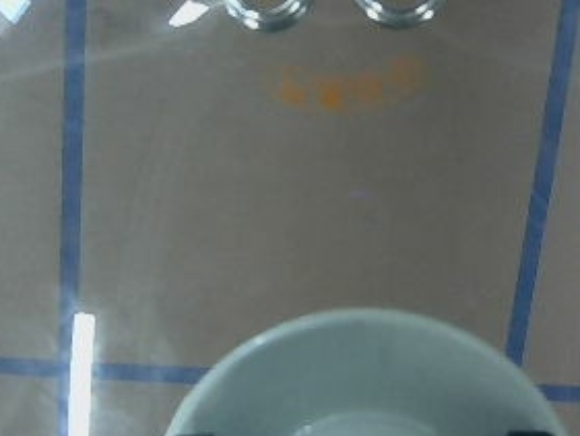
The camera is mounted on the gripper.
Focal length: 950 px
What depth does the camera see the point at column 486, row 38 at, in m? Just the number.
0.423
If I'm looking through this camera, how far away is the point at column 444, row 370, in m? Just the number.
0.160
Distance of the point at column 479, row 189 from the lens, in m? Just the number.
0.468
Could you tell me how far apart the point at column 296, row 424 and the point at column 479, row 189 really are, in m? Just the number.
0.327
